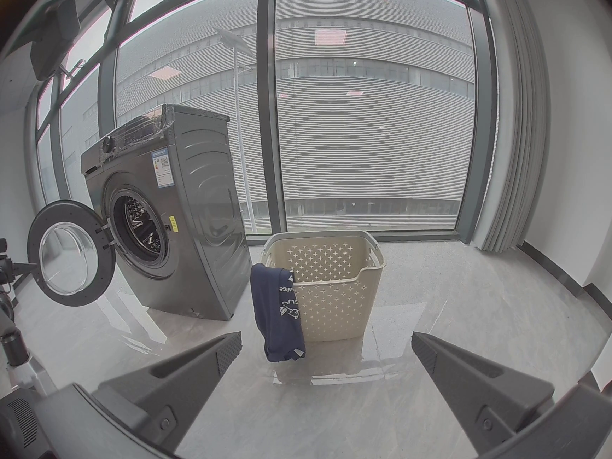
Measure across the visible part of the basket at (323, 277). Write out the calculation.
Actual size ≈ 41.3 cm
Edge pixels: (321, 231), (326, 340)
Apparent size = √((326 − 321)² + (340 − 231)²) = 109 px
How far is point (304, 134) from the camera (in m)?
1.069
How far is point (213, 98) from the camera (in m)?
0.887
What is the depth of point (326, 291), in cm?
50.8
